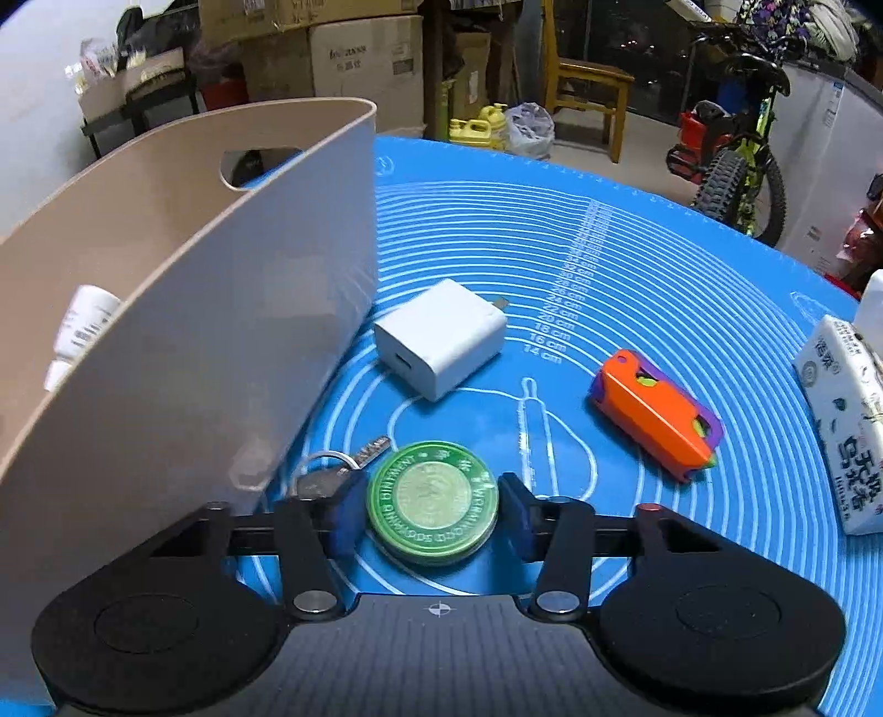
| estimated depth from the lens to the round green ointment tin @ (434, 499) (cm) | 13.2 |
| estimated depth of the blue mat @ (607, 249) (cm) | 28.6 |
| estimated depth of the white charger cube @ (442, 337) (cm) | 18.9 |
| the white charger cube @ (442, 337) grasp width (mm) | 58 |
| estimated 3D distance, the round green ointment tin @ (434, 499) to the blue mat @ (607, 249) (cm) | 24.8 |
